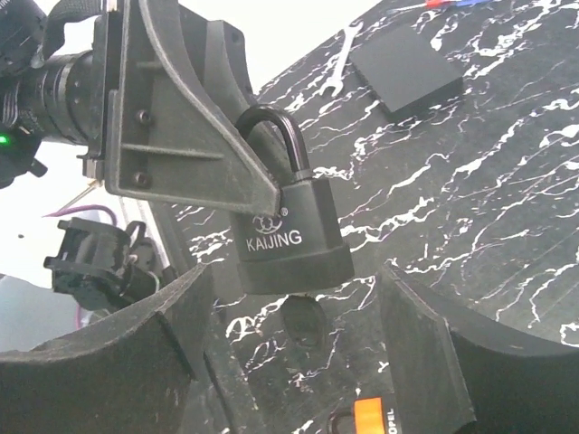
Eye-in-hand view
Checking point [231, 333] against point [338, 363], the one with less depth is point [338, 363].
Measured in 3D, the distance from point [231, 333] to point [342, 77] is 41.8 centimetres.
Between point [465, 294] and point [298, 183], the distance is 27.6 centimetres.
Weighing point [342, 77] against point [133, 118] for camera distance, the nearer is point [133, 118].
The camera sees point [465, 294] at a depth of 37.3 centimetres.
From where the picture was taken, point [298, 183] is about 17.2 centimetres away.
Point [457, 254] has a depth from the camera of 39.7 centimetres.
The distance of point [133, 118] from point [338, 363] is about 30.4 centimetres.
